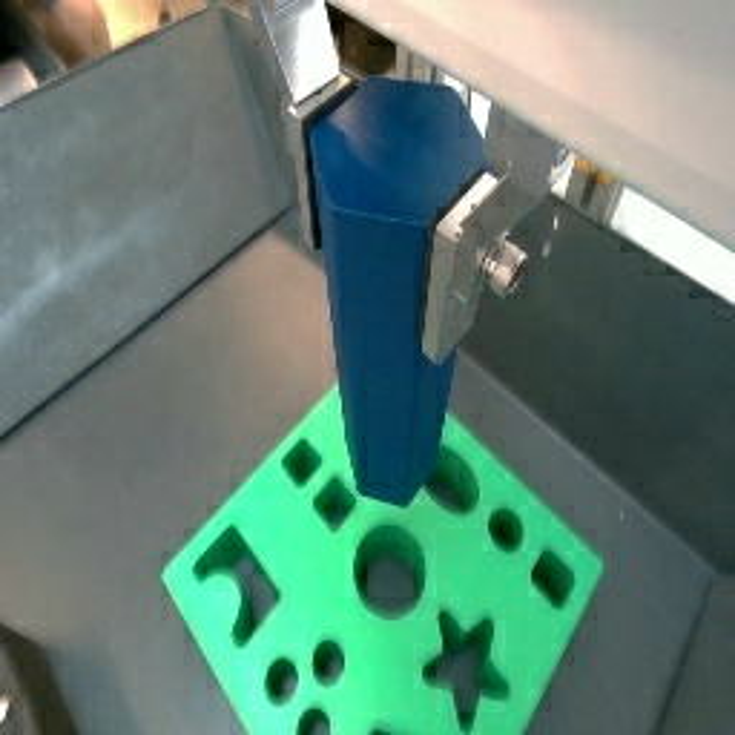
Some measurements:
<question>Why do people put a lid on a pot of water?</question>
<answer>A lid traps heat and steam, so the water boils faster.</answer>
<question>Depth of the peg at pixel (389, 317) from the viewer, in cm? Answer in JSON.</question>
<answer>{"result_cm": 14.1}</answer>
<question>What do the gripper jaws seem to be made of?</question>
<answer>Silvery metal</answer>
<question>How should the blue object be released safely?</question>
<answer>Lower it until it's supported, then open the jaws slowly so it doesn't drop or tip.</answer>
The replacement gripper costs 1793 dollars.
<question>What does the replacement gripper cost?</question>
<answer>The replacement gripper costs 1793 dollars.</answer>
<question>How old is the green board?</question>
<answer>The photo doesn't show how old the board is, so I can't tell.</answer>
